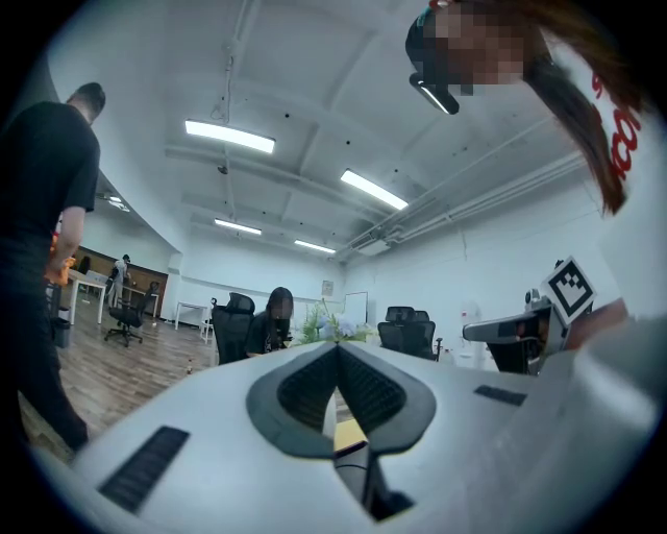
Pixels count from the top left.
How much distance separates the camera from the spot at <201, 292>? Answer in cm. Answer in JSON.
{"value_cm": 374.1}
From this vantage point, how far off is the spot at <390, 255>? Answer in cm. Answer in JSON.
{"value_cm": 407.6}
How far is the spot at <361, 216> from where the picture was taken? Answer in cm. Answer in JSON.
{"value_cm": 347.7}
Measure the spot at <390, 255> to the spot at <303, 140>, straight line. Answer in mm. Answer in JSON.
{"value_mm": 3305}
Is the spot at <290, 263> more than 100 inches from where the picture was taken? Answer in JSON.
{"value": true}
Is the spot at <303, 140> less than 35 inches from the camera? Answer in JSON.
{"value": false}
